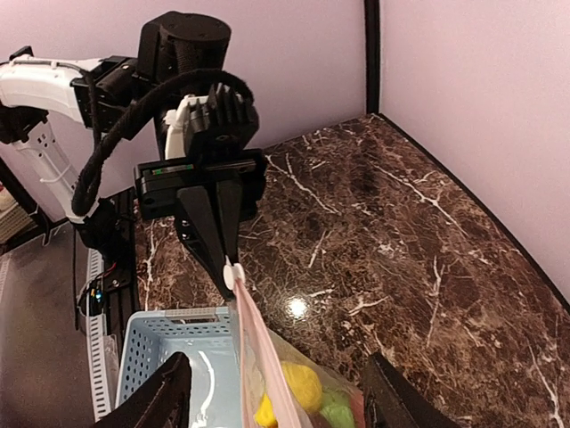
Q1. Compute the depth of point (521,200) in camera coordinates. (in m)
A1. That's 0.455m.

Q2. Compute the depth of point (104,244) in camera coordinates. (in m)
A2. That's 0.542m.

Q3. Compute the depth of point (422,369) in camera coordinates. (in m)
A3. That's 0.375m.

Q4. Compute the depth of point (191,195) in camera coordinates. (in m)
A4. That's 0.199m.

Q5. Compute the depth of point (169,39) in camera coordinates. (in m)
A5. That's 0.192m.

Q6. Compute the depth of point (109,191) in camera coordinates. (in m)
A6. That's 0.751m.

